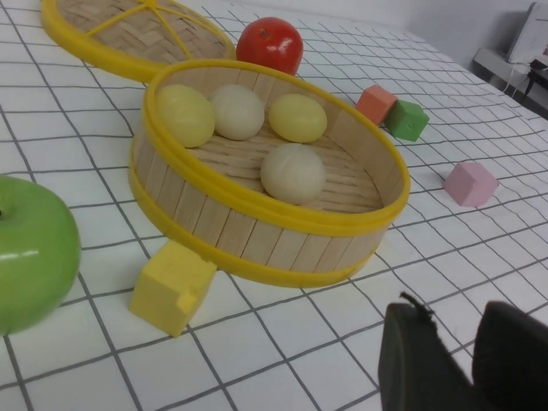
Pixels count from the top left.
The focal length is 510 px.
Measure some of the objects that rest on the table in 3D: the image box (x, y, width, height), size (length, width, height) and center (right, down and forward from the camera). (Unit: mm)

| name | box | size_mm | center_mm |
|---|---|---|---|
| yellow cube | [130, 241, 87, 96] | [36, 33, 33] | [-59, 51, 298] |

